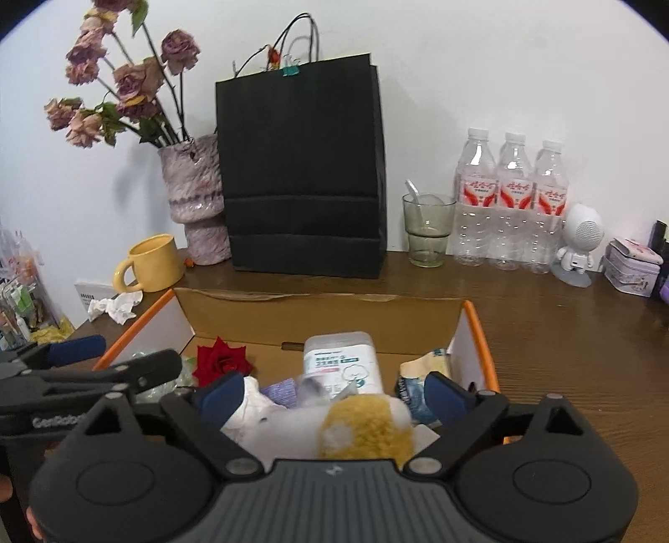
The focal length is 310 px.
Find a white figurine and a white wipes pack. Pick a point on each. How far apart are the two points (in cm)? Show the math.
White figurine: pixel (578, 244), depth ≈ 39.1 cm
White wipes pack: pixel (340, 361), depth ≈ 25.8 cm
Gap in the image plane ≈ 42.1 cm
Depth gap = 39.1 - 25.8 = 13.3 cm
Straight-line distance = sqrt(gap in the image plane^2 + depth gap^2) = sqrt(42.1^2 + 13.3^2) = 44.2 cm
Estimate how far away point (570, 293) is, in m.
0.397
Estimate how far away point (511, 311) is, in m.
0.375
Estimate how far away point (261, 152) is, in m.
0.414
